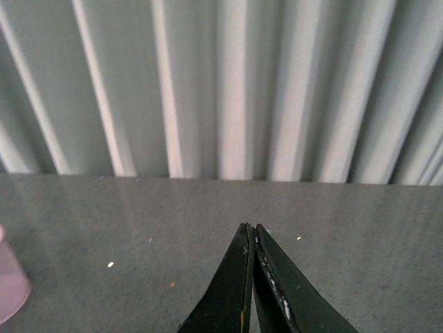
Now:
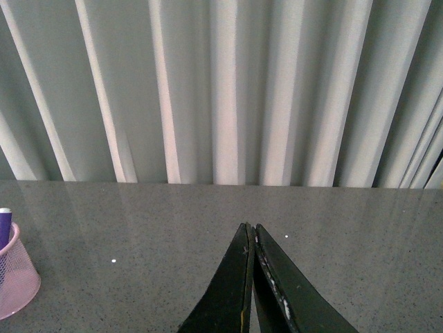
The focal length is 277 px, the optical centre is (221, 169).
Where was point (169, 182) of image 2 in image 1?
[171, 176]
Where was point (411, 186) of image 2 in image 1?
[430, 184]
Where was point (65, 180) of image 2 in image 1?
[60, 172]
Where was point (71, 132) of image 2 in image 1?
[66, 122]
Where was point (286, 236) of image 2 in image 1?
[298, 237]
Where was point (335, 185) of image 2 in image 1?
[349, 181]
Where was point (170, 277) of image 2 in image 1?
[173, 283]
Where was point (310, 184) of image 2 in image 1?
[322, 180]
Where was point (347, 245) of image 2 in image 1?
[364, 249]
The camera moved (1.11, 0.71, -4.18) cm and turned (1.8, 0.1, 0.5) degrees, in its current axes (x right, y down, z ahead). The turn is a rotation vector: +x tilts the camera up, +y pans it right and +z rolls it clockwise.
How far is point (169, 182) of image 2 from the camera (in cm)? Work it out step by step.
Same point in image 1: (171, 176)
Lens distortion: small
With the camera's turn undone = (171, 176) rotated by (-1.8, -0.1, -0.5) degrees = (171, 185)
Parallax in y = 185 - 182 = 3 px, too small to triangulate
Depth by eye ≈ 66.6 cm
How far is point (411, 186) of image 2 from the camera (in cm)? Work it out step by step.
Same point in image 1: (430, 184)
Lens distortion: small
With the camera's turn undone = (430, 184) rotated by (-1.8, -0.1, -0.5) degrees = (430, 191)
Parallax in x = 430 - 411 = 19 px
Pixels from centre = 430 - 221 = 209 px
Depth = (focal length × move right - pixels from centre × move ahead) / parallax = (277 × 1.11 - 209 × (-4.18)) / 19 = (307.47 - (-873.62)) / 19 = 1181.09 / 19 = 62.2 cm
